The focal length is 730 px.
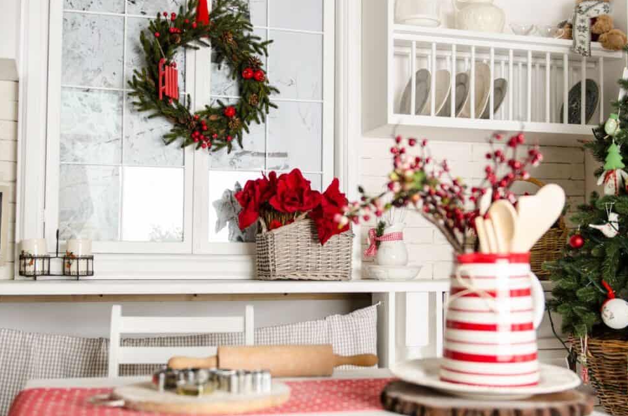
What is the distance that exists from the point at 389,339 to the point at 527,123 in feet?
3.34

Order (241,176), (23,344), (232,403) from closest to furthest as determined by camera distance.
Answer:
(232,403) → (23,344) → (241,176)

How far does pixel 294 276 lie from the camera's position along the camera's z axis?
8.46 ft

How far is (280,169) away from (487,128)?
2.71 ft

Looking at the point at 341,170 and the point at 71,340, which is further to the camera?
the point at 341,170

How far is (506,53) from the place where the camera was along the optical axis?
302cm

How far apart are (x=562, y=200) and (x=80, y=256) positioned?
1.85 m

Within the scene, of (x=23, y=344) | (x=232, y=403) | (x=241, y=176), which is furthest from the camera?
(x=241, y=176)

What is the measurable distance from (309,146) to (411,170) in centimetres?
178

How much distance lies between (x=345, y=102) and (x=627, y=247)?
47.3 inches

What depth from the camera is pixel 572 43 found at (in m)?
2.96

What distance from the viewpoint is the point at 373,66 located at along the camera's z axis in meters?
2.89

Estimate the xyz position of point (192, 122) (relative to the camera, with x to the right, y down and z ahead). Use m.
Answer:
(-0.46, -0.32, 2.77)

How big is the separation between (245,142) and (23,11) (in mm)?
938

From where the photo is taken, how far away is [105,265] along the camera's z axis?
8.91ft

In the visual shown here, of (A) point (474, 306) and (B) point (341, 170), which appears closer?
(A) point (474, 306)

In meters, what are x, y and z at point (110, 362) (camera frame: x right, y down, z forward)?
(-0.53, 0.40, 1.92)

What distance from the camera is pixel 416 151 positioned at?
3.13m

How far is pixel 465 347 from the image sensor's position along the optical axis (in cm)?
122

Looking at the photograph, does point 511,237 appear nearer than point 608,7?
Yes

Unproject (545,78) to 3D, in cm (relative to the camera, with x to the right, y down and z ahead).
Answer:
(97, -54, 306)

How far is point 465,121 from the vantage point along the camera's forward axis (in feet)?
9.14

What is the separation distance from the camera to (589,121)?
9.95 feet
